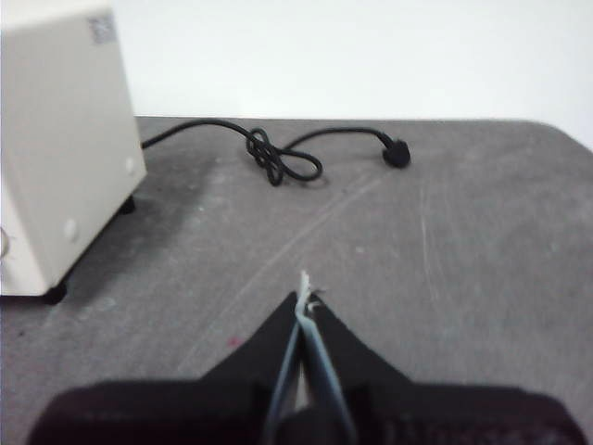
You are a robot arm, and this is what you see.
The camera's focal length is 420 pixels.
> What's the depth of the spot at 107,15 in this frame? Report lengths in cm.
about 38.3 cm
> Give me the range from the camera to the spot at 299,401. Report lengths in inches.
about 8.0 in
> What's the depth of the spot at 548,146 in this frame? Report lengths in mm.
about 628 mm
